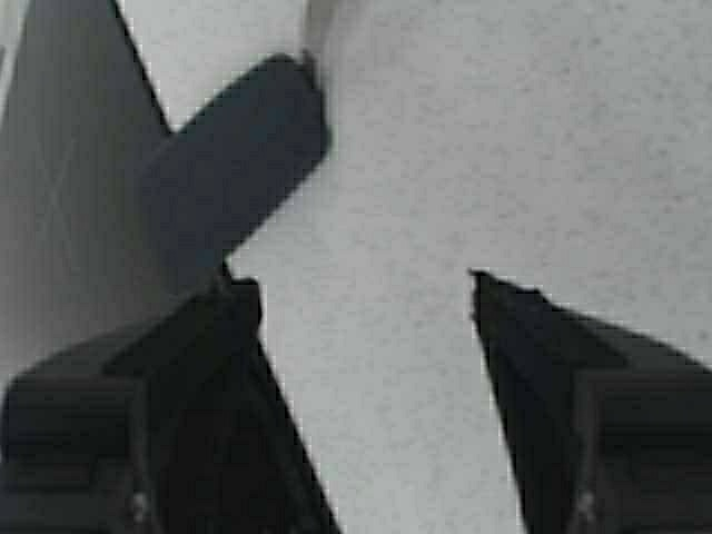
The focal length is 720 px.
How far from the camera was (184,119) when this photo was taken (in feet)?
1.03

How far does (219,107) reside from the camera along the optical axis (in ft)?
0.94

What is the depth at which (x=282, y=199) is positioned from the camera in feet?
0.88

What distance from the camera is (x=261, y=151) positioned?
0.27 metres

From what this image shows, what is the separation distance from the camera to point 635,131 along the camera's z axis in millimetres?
167

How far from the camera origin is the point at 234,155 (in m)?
0.28

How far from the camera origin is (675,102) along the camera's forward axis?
0.547 ft

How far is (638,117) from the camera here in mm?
167
